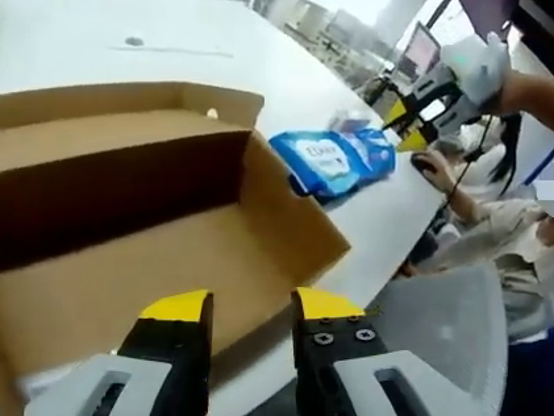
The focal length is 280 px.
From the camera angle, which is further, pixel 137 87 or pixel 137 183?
pixel 137 87

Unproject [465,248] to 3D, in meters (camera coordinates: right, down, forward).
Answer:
(0.721, 0.179, 0.881)

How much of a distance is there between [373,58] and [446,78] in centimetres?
233.1

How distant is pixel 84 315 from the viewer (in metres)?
0.171

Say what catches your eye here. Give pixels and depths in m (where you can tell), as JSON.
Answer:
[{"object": "person", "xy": [507, 211]}, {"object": "brown cardboard shoe box", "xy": [125, 237], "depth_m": 0.228}, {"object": "pack", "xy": [338, 156], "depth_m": 0.445}]

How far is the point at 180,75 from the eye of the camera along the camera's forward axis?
1.398 feet

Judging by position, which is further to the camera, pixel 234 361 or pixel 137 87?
pixel 137 87

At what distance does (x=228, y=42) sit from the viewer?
2.060ft

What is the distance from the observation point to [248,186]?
0.300m

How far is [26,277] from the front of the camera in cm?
15.4

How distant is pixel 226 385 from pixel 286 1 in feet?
14.919

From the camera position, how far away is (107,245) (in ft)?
0.702

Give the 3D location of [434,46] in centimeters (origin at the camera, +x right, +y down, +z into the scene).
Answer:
(65.5, -60.9, 84.1)

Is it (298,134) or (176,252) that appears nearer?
(176,252)

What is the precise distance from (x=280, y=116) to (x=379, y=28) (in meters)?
4.710

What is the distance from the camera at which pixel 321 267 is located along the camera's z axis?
10.24 inches

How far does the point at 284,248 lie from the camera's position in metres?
0.290

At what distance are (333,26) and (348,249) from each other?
4.717 metres
